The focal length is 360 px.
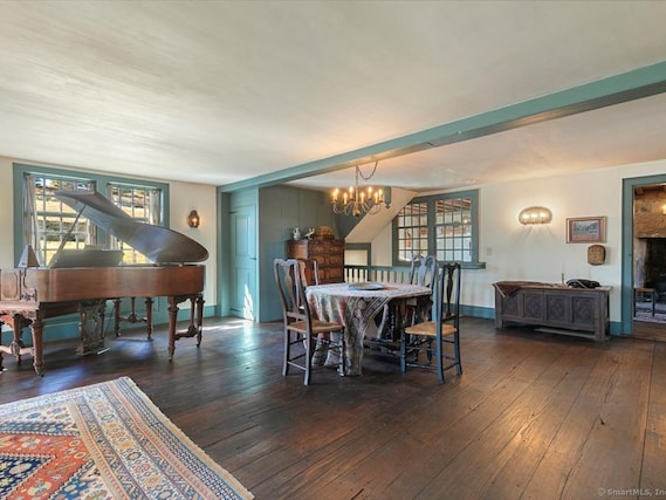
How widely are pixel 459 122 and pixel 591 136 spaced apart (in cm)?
164

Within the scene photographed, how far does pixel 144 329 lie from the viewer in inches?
212

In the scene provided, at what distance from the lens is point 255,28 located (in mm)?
1879

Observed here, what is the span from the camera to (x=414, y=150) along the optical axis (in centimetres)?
370

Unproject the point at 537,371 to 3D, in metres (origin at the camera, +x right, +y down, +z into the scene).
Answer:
(2.01, 1.20, 3.55)

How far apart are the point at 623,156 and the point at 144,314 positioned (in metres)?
7.04

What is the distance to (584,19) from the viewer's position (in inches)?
71.9

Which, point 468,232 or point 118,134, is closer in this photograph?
point 118,134

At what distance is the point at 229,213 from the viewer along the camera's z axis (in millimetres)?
6616

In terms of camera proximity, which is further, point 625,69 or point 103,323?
point 103,323

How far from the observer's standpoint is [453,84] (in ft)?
8.23

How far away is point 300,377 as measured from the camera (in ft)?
11.0

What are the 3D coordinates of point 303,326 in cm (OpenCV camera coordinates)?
(-28, 73, 340)

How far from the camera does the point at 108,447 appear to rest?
214 cm

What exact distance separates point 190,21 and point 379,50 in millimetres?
1038

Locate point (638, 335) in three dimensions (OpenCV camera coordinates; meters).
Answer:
(4.25, 1.19, 5.05)

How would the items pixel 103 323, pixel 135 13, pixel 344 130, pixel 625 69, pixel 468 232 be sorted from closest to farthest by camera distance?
pixel 135 13
pixel 625 69
pixel 344 130
pixel 103 323
pixel 468 232

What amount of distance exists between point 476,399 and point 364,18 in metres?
2.78

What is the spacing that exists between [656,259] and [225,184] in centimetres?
934

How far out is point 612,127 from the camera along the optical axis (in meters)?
3.42

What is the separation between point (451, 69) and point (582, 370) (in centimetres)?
318

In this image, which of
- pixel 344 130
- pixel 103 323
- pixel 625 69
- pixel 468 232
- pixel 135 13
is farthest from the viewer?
pixel 468 232

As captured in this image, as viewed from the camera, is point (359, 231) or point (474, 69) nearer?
point (474, 69)
